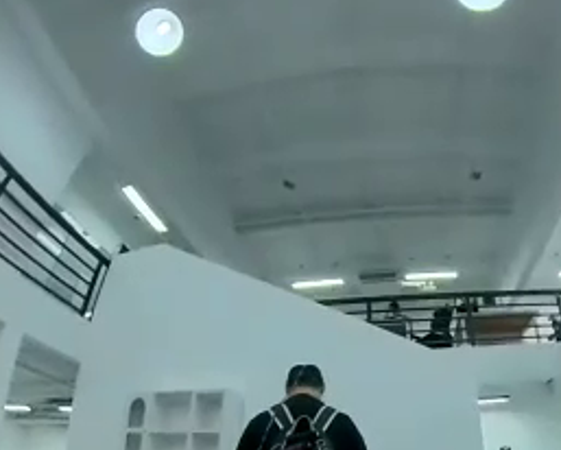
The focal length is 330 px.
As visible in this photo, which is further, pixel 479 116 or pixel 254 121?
pixel 254 121

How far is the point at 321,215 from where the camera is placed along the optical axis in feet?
22.160

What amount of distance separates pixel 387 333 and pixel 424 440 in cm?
90.4

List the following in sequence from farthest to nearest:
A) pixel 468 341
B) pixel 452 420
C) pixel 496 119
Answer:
pixel 496 119, pixel 468 341, pixel 452 420

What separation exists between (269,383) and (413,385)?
3.728 ft

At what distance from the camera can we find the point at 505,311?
3795 millimetres

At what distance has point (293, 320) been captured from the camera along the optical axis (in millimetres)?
2786

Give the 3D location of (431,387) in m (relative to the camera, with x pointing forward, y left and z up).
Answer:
(2.007, -1.029, -1.137)

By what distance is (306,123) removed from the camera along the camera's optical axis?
5519mm

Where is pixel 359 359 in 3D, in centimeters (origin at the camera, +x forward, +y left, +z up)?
(235.4, -55.1, -99.7)

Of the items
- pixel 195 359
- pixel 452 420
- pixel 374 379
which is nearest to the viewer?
pixel 452 420

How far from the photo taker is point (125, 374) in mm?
3040

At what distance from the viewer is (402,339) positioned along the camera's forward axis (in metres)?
2.341

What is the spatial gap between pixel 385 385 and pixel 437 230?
490.1 centimetres

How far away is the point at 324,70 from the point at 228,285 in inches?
128.85

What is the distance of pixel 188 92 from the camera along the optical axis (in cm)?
546.0

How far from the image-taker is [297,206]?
6.750m

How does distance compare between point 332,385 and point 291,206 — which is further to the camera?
point 291,206

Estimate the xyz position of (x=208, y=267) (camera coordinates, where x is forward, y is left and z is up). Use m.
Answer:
(3.521, 0.713, -0.393)

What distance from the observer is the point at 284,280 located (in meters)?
8.360

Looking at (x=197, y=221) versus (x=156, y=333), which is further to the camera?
(x=197, y=221)

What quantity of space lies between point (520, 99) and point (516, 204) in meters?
2.121

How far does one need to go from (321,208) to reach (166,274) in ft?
11.866
